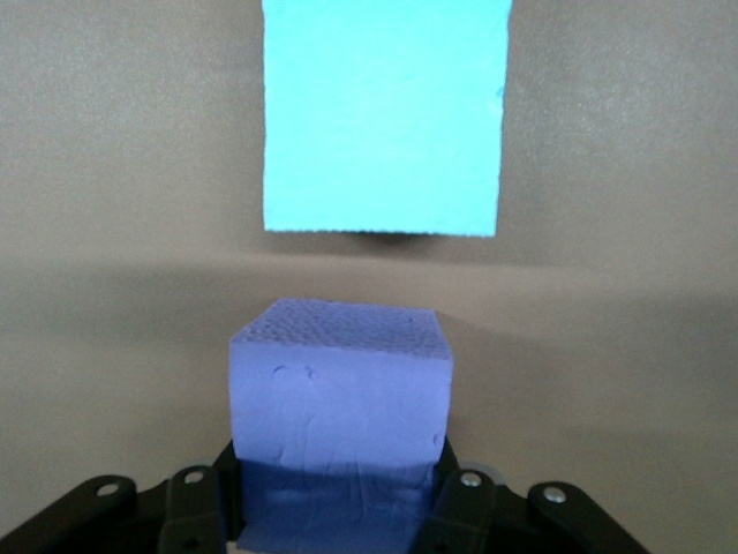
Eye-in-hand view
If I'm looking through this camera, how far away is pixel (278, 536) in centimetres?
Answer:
12.0cm
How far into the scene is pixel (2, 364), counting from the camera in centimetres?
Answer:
18.9cm
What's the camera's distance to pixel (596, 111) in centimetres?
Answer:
15.4cm
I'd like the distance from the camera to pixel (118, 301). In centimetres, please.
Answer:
18.0cm
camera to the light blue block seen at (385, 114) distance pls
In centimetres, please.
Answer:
10.6cm
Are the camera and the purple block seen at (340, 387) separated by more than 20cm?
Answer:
No
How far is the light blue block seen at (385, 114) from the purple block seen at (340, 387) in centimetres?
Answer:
6.7cm
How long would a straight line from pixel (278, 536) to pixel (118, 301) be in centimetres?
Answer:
11.6cm
